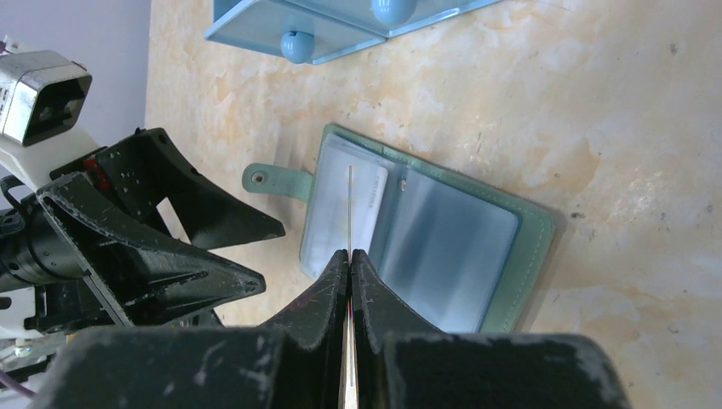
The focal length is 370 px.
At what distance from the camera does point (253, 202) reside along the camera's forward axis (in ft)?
1.112

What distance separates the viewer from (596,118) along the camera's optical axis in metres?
0.133

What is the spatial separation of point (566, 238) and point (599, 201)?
18 millimetres

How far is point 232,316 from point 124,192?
0.195m

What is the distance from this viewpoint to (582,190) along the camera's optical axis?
0.137 meters

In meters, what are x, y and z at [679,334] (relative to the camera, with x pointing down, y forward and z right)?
(0.041, 0.118, 0.103)

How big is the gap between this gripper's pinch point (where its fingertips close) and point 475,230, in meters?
0.059

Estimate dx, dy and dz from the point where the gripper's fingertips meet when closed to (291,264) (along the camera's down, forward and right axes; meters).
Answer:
(0.025, 0.145, -0.052)

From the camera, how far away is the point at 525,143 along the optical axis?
153 millimetres

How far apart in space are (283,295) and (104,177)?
0.154 meters

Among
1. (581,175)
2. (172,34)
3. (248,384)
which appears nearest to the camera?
(248,384)

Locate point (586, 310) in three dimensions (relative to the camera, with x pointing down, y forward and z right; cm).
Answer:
(3.9, 13.8, 8.5)

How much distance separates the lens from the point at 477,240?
0.166 meters

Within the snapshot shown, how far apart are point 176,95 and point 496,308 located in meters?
0.497

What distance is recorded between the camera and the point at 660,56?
0.390 feet

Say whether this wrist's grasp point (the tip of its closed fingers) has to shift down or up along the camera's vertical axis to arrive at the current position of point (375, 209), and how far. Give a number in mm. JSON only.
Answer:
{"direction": "up", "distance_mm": 19}

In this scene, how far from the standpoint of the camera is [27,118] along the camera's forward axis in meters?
0.191

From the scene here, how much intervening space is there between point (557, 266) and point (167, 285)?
0.206m

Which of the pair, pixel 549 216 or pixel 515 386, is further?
pixel 549 216

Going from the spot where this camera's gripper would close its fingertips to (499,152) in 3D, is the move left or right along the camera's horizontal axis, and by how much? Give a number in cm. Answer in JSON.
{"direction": "right", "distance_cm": 6.5}

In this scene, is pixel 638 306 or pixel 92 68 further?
pixel 92 68

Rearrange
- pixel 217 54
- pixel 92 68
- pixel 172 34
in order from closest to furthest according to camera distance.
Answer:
1. pixel 217 54
2. pixel 172 34
3. pixel 92 68

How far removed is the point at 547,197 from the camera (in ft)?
0.482

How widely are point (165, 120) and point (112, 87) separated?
0.569ft

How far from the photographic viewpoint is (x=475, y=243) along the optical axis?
16.7 cm

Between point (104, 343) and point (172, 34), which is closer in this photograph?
point (104, 343)

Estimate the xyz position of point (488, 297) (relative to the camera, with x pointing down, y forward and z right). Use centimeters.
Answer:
(4.0, 16.1, 5.6)
